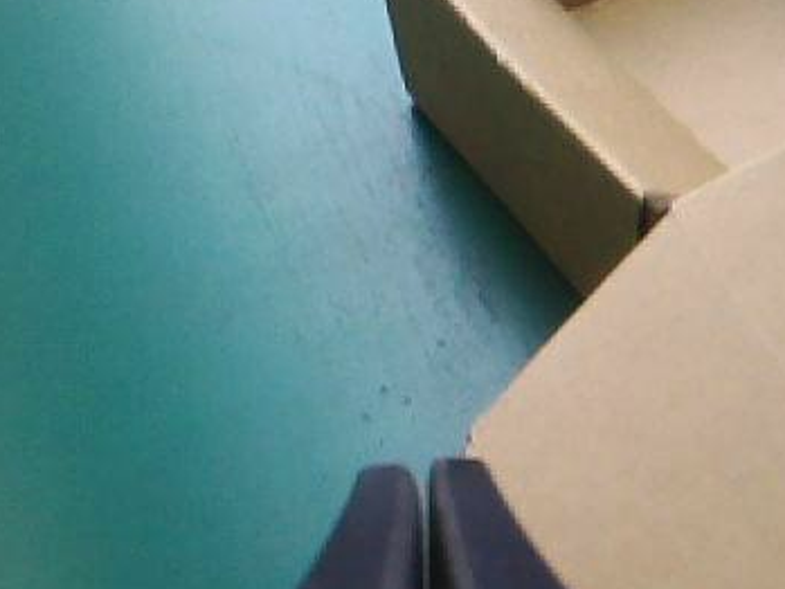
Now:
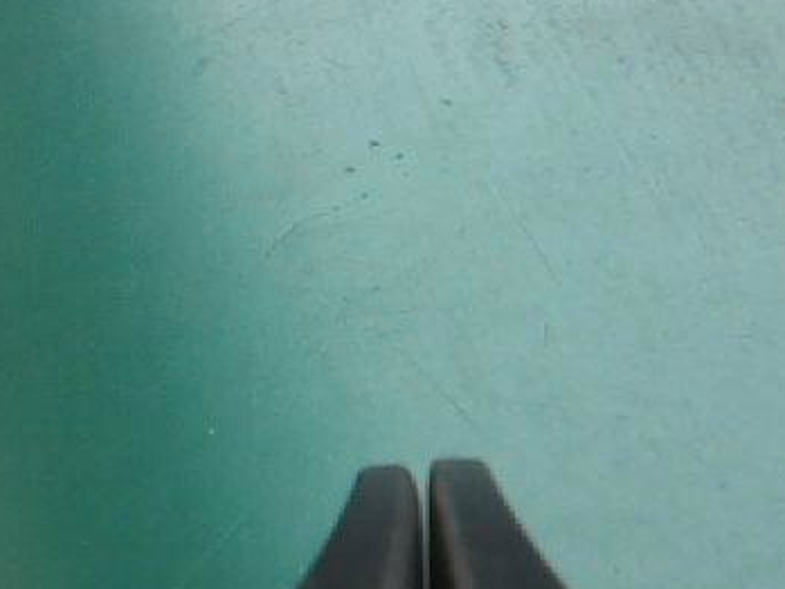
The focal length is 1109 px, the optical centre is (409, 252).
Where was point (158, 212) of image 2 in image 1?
[207, 477]
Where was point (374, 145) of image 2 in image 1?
[382, 394]
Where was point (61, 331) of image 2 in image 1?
out of view
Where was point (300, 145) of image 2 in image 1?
[319, 398]
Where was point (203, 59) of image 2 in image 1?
[227, 313]
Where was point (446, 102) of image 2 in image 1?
[439, 345]
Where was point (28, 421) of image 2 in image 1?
out of view
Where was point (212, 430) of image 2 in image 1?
out of view
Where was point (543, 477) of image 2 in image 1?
out of view
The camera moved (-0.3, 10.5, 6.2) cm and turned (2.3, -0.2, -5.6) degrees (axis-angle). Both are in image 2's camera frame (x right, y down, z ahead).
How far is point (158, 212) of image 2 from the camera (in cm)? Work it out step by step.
Same point in image 1: (207, 477)
Lens distortion: small
With the camera's turn undone = (207, 477) rotated by (-2.3, 0.2, 5.6) degrees = (186, 503)
Disparity in y = 503 − 212 = 291 px
Pixels from centre = 503 − 252 = 251 px
Depth = (focal length × move down − pixels from centre × move ahead) ÷ disparity = (1109 × 10.5 − 251 × 6.2) ÷ 291 = (11644.5 − 1556.2) ÷ 291 = 10088.3 ÷ 291 = 34.7 cm
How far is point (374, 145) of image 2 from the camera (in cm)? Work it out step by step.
Same point in image 1: (382, 394)
Lens distortion: small
With the camera's turn undone = (382, 394) rotated by (-2.3, 0.2, 5.6) degrees = (370, 436)
Disparity in y = 436 − 145 = 291 px
Pixels from centre = 436 − 252 = 184 px
Depth = (focal length × move down − pixels from centre × move ahead) ÷ disparity = (1109 × 10.5 − 184 × 6.2) ÷ 291 = (11644.5 − 1140.8) ÷ 291 = 10503.7 ÷ 291 = 36.1 cm
